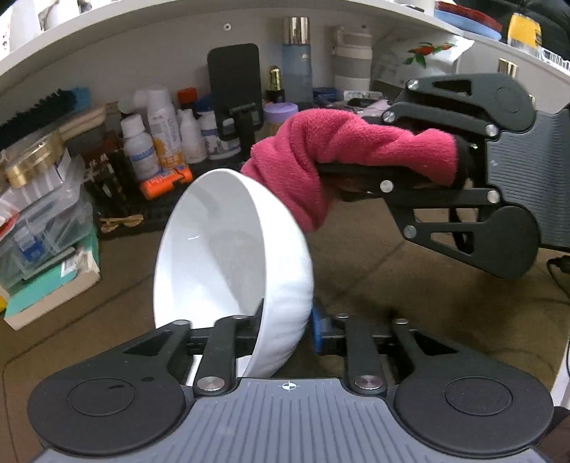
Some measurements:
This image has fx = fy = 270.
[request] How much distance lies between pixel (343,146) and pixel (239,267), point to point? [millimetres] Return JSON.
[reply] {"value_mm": 95}
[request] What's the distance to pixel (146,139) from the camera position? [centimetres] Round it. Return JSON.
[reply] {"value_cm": 31}
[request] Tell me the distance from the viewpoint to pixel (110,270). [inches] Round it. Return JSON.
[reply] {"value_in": 9}
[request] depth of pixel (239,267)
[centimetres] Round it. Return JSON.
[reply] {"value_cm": 16}
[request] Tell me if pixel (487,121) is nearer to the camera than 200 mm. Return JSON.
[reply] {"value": true}
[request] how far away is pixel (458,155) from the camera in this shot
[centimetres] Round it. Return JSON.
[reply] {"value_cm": 11}
